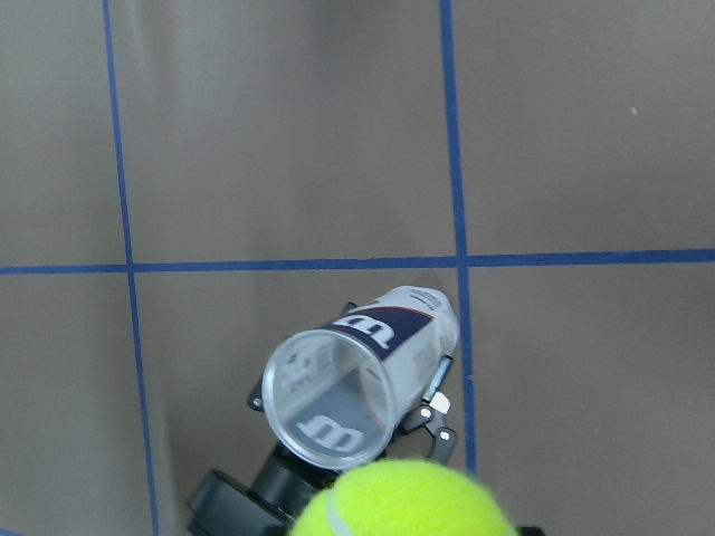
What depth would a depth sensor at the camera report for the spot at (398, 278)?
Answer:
about 468 mm
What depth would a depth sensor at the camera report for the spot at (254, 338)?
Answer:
about 537 mm
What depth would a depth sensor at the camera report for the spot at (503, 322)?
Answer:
about 436 mm
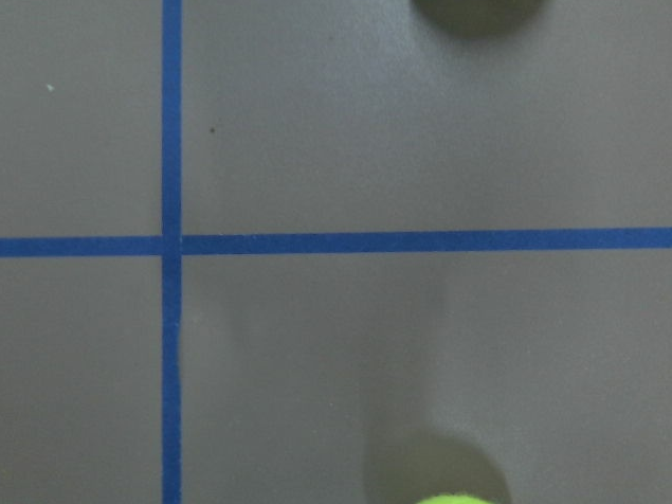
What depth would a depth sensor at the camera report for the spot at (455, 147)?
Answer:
about 236 mm
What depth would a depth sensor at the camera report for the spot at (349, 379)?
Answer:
about 240 mm
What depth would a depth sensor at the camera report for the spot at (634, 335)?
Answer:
about 233 mm
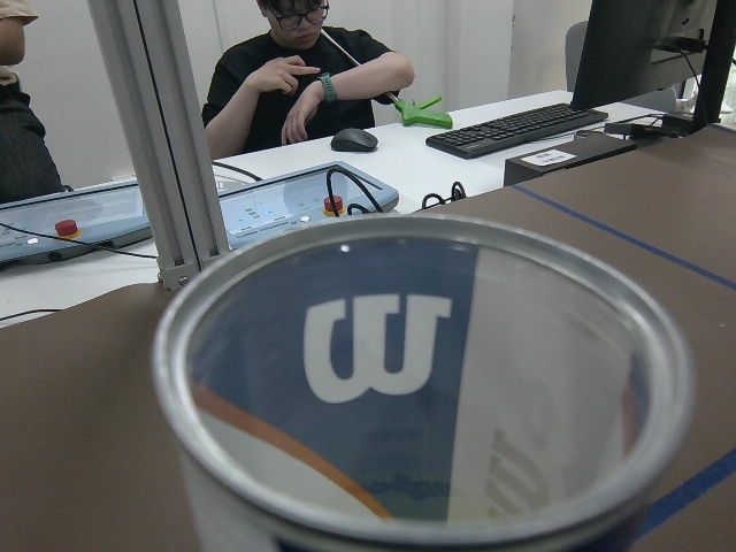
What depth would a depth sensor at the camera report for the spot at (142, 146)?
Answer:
about 437 mm
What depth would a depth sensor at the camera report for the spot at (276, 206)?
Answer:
about 856 mm
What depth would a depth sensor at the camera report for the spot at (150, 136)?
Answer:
about 437 mm
